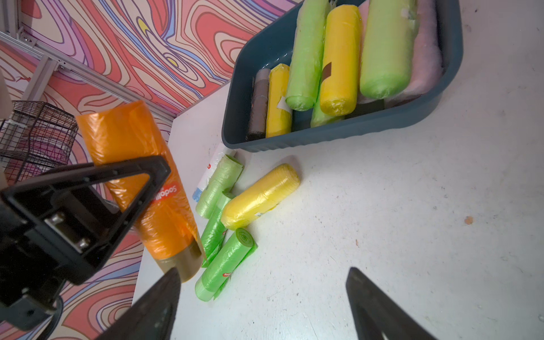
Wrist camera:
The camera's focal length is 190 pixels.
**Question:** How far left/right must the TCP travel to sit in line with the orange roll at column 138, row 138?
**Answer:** Left: 3.6 inches.

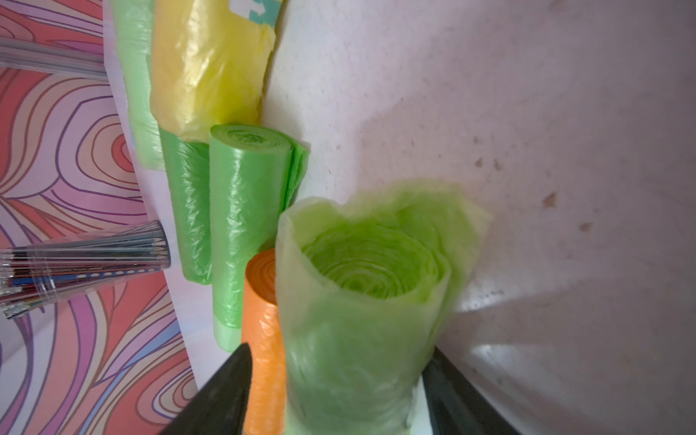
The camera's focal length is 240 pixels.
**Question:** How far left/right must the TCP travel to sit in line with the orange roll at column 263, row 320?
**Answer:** Left: 1.4 inches.

